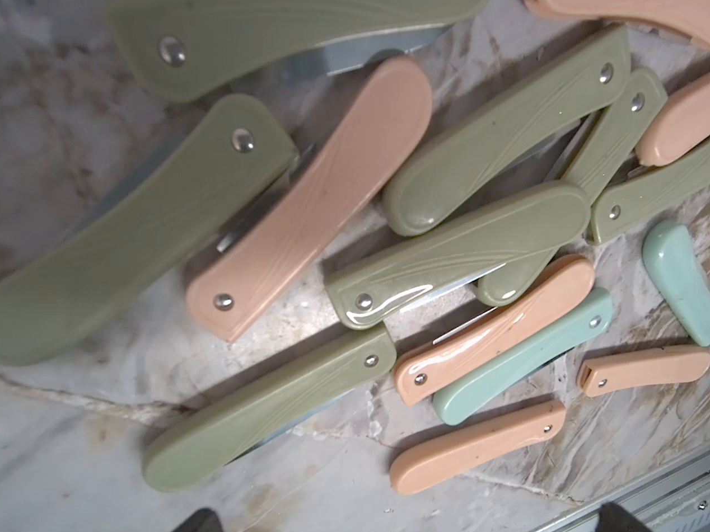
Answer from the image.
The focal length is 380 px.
- Which side of the sage green knife near (58, 299), left or right in the image, would need padding to protect it from a sideways knock against the sage-green fruit knife near (256, 413)?
- right
- Numbering them 1 and 2 from the left in this photo, which gets number 1, the sage green knife near (58, 299) or the sage-green fruit knife near (256, 413)?
- the sage green knife
